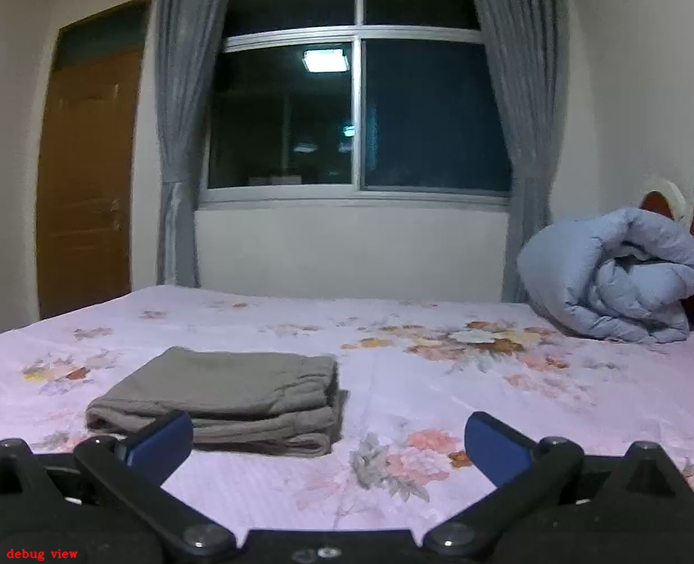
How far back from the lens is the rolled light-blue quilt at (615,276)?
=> About 88.4 cm
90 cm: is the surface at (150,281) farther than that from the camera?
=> Yes
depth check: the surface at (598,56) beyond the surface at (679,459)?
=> Yes
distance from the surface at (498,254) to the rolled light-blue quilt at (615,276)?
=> About 105.4 cm
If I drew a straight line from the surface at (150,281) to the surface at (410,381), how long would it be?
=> About 186.4 cm
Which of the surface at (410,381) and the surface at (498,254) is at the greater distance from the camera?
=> The surface at (498,254)
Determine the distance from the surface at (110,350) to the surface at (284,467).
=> About 57.3 cm
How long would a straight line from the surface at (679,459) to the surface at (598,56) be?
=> About 206.2 cm
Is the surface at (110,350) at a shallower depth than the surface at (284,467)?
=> No
